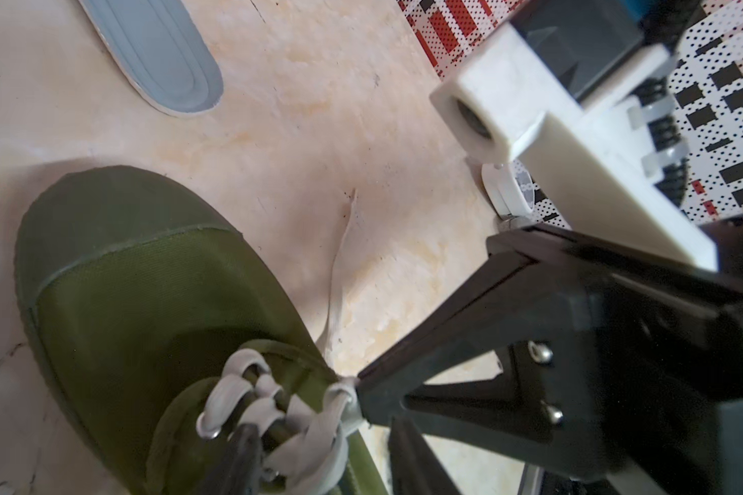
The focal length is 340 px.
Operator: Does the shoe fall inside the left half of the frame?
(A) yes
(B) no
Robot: A
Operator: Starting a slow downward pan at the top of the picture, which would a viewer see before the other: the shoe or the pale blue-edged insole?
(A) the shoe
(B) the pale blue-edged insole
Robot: B
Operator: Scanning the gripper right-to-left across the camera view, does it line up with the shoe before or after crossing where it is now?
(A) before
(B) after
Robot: B
